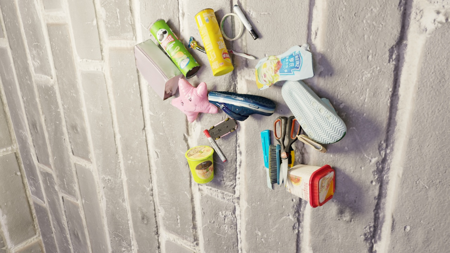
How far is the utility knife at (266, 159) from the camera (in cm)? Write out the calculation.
Edge pixels: (265, 130), (269, 188)
Actual size across the view ≈ 20.3 cm
Apparent size = √((269 − 265)² + (188 − 130)²) = 58 px
Focal length ≈ 320 px
Depth = focal length × actual size / apparent size = 320 × 20.3 / 58 = 112.0 cm
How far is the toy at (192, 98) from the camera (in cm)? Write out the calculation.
Edge pixels: (179, 79), (197, 117)
Actual size across the view ≈ 15.7 cm
Apparent size = √((197 − 179)² + (117 − 79)²) = 42 px
Depth = focal length × actual size / apparent size = 320 × 15.7 / 42 = 119.6 cm
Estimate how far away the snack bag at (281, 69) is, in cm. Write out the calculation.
Edge pixels: (255, 73), (312, 59)
Actual size across the view ≈ 17.7 cm
Apparent size = √((312 − 255)² + (73 − 59)²) = 59 px
Depth = focal length × actual size / apparent size = 320 × 17.7 / 59 = 96.0 cm
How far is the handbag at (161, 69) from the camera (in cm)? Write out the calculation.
Edge pixels: (136, 44), (176, 93)
Actual size across the view ≈ 24.5 cm
Apparent size = √((176 − 136)² + (93 − 44)²) = 63 px
Depth = focal length × actual size / apparent size = 320 × 24.5 / 63 = 124.4 cm
